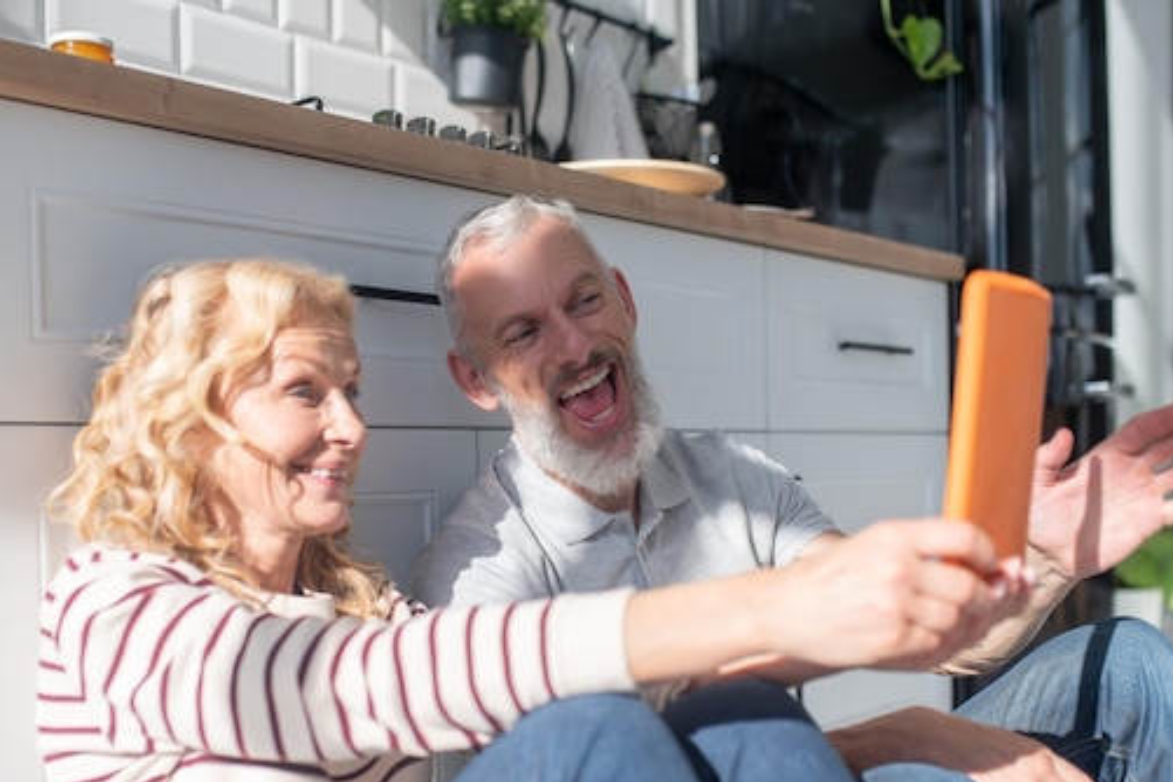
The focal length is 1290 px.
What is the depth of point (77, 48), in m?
1.30
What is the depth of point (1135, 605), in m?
3.65
